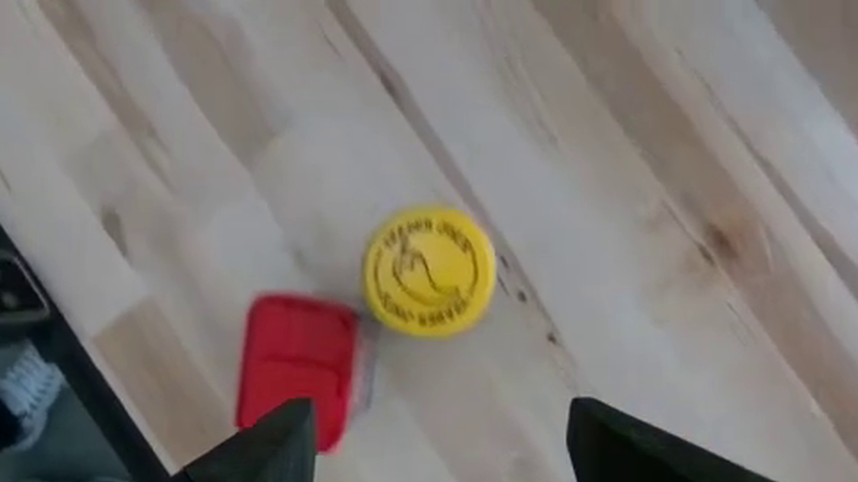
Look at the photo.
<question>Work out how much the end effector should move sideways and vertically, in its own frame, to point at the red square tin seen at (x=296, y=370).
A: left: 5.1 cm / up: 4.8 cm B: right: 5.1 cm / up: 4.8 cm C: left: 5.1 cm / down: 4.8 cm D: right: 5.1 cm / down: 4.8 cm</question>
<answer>C: left: 5.1 cm / down: 4.8 cm</answer>
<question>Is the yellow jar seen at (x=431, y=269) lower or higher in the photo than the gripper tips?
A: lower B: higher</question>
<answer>B: higher</answer>
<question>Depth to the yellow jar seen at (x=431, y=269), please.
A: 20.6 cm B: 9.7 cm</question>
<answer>A: 20.6 cm</answer>
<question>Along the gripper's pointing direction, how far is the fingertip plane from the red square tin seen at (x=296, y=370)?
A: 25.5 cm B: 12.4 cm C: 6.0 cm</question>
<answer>B: 12.4 cm</answer>
